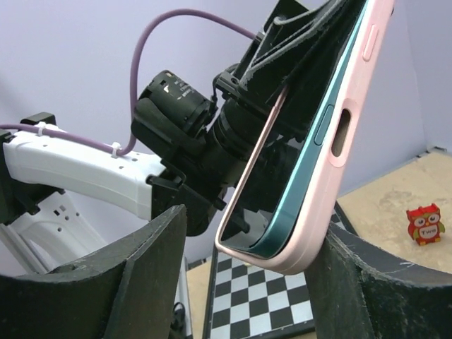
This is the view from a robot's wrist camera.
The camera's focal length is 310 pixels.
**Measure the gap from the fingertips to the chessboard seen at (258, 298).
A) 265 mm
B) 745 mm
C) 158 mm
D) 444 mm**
D) 444 mm

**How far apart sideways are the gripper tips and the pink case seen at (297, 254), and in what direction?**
right by 19 mm

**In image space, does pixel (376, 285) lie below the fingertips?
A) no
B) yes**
B) yes

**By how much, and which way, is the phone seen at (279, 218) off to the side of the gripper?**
right by 14 mm

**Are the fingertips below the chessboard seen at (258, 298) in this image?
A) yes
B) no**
B) no

